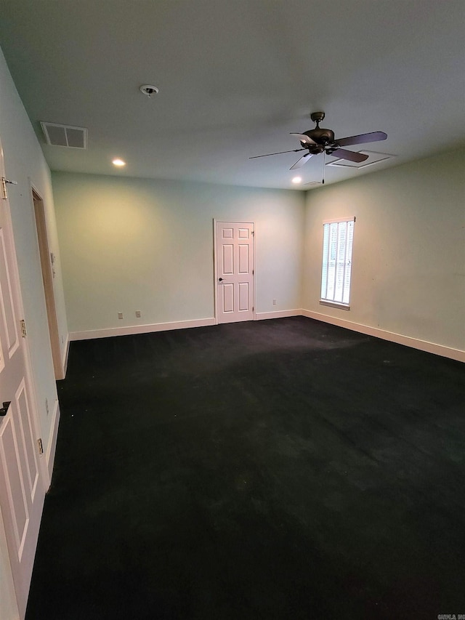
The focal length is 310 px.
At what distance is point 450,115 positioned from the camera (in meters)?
2.97

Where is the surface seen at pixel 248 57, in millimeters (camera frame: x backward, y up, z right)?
(-2051, 1687, 109)

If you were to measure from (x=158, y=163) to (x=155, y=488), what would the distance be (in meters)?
4.11

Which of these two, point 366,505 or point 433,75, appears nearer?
point 366,505

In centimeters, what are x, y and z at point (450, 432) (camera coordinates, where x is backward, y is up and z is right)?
(-261, -105, 186)

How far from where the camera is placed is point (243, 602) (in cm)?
134

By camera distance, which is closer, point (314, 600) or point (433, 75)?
point (314, 600)

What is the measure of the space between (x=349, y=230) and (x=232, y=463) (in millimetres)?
4949

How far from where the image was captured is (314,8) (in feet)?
5.41

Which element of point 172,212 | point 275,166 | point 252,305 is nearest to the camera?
point 275,166

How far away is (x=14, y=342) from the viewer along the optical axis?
158 centimetres

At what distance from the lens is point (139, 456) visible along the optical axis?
2330 mm

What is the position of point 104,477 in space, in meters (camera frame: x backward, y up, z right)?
(-2.12, -1.15, -0.88)

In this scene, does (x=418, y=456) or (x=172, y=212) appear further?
(x=172, y=212)

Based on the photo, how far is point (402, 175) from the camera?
473 centimetres

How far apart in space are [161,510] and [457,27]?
3351mm

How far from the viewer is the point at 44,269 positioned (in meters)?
3.55

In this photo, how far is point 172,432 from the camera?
2625 millimetres

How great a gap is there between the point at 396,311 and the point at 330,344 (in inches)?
47.9

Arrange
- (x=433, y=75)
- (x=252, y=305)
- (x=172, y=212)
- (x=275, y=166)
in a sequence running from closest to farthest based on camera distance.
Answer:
(x=433, y=75) < (x=275, y=166) < (x=172, y=212) < (x=252, y=305)

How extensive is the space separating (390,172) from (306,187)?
1.80m

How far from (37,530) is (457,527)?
2.31m

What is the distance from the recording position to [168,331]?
584cm
